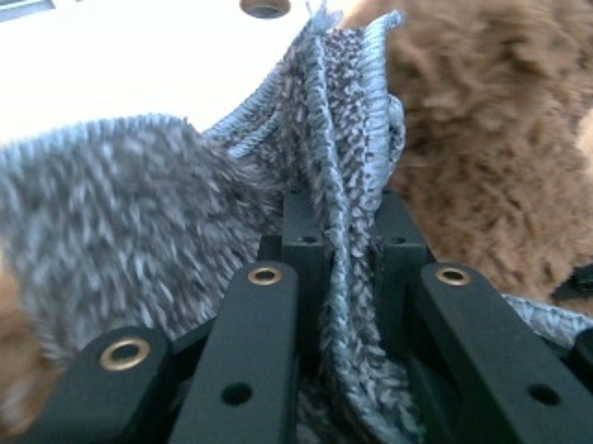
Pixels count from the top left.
What is the distance between the camera and the spot at x=338, y=49?

It's roughly 10.3 centimetres from the lens.

So is the spot at x=26, y=47 further from the camera than 70 centimetres, would you say? (yes/no)

no

distance from camera to the spot at x=23, y=73?

About 31.1 centimetres from the camera.

what is distance of the spot at x=108, y=41 to the camera

I'd say 33.8 centimetres.

If I'm looking through this camera, how far away is the spot at x=332, y=309?

I'd estimate 8.2 centimetres.

What is the depth value of the spot at x=223, y=309?

6.6 centimetres or so.

what is distance of the spot at x=26, y=73 to the camera

Depth: 31.2 centimetres.

how far the spot at x=23, y=73 from the spot at x=26, y=47

About 3.2 centimetres apart.

